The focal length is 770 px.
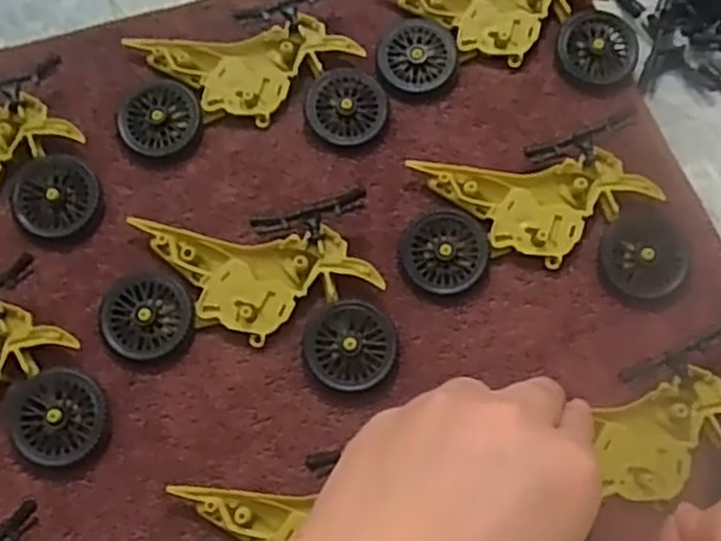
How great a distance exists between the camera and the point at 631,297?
325 mm

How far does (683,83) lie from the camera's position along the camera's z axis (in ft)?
1.21

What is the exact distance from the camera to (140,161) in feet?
1.13

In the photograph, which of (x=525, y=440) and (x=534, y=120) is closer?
(x=525, y=440)

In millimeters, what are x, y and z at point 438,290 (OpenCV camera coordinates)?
(33, 8, 326)

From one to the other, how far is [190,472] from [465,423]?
0.13 meters

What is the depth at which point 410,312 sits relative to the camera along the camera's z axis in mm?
326

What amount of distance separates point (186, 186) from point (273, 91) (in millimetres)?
59

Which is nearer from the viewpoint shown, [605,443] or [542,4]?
[605,443]

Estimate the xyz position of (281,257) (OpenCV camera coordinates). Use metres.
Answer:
(-0.033, -0.005, 0.325)

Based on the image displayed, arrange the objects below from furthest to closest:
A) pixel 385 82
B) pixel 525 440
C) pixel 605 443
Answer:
pixel 385 82 → pixel 605 443 → pixel 525 440

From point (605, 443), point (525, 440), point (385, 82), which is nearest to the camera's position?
point (525, 440)

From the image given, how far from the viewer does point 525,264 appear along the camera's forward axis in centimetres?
33.2

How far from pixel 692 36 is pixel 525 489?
262 mm

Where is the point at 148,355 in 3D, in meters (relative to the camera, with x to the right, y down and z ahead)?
(-0.086, 0.034, 0.313)

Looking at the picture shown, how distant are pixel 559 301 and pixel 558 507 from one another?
12.8 centimetres

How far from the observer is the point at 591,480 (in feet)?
0.73

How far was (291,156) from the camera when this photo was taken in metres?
0.35

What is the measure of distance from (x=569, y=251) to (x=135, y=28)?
0.23 meters

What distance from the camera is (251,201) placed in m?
0.34

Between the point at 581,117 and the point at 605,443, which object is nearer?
the point at 605,443

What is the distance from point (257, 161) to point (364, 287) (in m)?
0.08

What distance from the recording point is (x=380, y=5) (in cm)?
37.1
